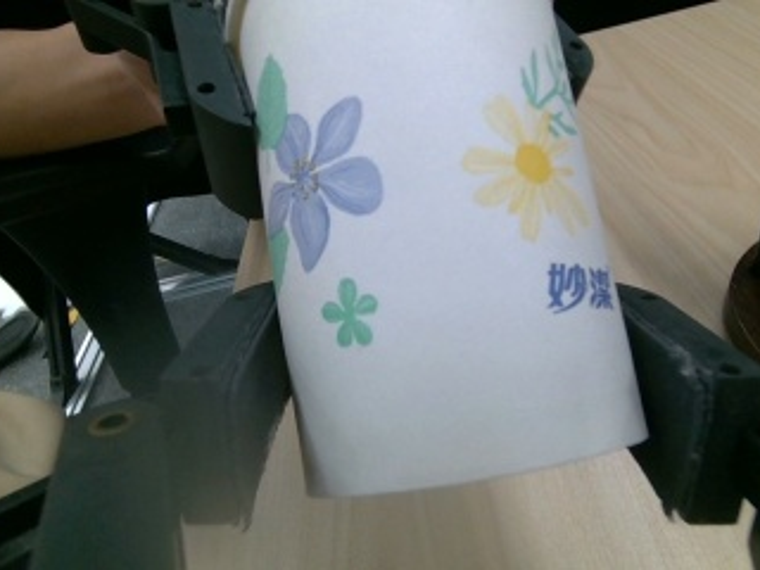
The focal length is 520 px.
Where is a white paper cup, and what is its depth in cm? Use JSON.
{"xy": [454, 326], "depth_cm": 6.1}
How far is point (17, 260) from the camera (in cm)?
107.5
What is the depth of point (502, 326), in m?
0.062
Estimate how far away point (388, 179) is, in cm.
6.4
